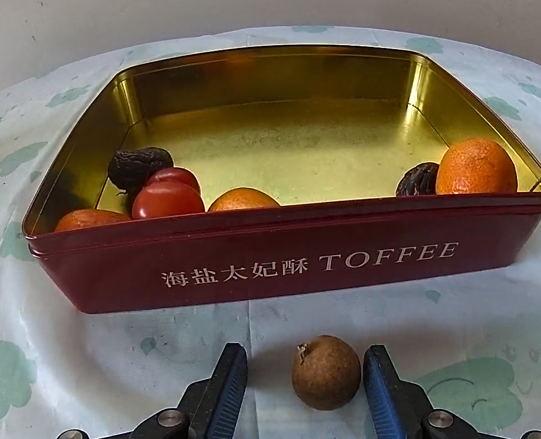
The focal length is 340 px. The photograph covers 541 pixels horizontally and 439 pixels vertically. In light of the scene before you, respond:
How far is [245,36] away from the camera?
41.3 cm

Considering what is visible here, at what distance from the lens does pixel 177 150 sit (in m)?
0.229

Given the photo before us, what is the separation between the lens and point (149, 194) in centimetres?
13.9

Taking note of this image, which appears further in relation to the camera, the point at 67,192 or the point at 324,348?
the point at 67,192

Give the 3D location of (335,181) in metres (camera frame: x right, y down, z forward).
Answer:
(0.038, -0.022, 0.197)

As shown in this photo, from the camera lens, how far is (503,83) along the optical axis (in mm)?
339

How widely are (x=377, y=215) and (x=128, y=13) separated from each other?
0.620 m

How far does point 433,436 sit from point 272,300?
9.1 centimetres

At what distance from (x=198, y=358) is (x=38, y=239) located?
79 millimetres

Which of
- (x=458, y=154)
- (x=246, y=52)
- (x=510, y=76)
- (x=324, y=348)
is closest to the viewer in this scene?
(x=324, y=348)

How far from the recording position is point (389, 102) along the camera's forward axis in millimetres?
267

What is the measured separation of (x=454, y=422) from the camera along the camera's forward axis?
0.210 feet

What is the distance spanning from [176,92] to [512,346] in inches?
10.78

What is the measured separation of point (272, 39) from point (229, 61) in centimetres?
19.8

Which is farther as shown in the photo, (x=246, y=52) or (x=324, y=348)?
(x=246, y=52)

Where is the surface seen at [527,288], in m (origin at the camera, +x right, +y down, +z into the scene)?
(0.131, 0.032, 0.137)

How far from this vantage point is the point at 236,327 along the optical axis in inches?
5.30

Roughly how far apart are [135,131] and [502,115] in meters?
0.332

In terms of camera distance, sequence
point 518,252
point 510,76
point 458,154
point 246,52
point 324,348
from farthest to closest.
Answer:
1. point 510,76
2. point 246,52
3. point 518,252
4. point 458,154
5. point 324,348

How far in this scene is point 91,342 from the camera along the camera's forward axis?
131mm

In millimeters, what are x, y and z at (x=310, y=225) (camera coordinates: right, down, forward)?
(13, 2, 115)

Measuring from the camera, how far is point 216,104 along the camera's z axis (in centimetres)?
26.4

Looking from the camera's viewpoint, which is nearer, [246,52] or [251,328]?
[251,328]
